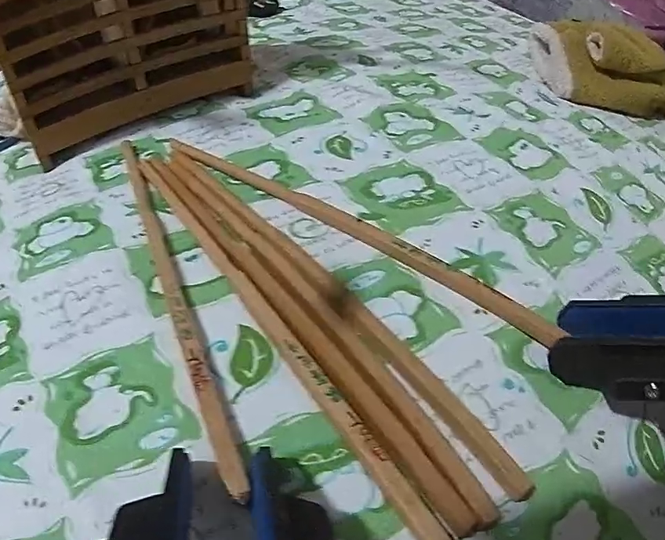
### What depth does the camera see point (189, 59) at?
Approximately 26.2cm.

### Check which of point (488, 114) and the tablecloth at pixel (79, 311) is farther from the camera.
Point (488, 114) is the farther one.

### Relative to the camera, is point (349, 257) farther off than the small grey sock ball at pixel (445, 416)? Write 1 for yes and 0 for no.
I can't answer that: there isn't a small grey sock ball in the photo.

